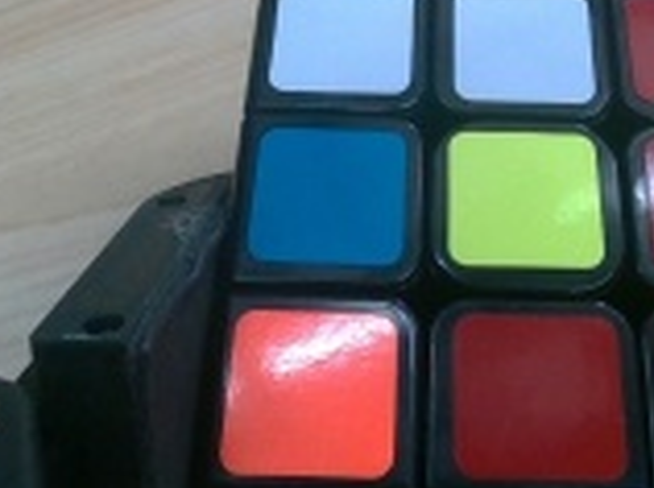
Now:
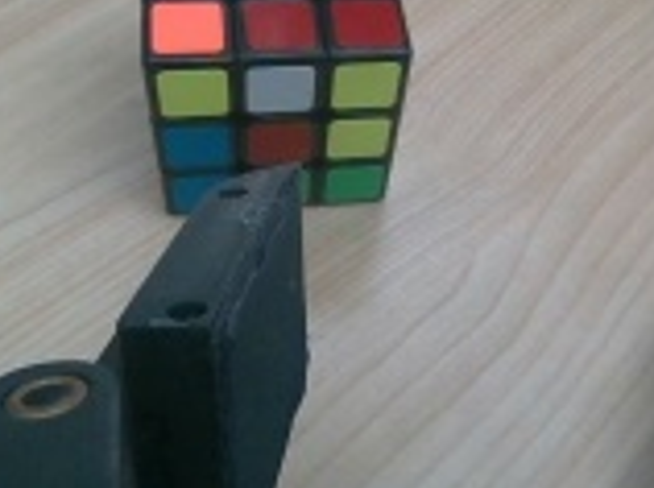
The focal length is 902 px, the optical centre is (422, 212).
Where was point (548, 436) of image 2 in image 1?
out of view
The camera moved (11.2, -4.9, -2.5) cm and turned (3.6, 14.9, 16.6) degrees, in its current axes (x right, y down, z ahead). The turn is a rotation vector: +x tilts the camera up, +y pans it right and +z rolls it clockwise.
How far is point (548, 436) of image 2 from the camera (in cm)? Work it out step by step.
In image 1: out of view, so can't triangulate
Depth ≈ 20.8 cm
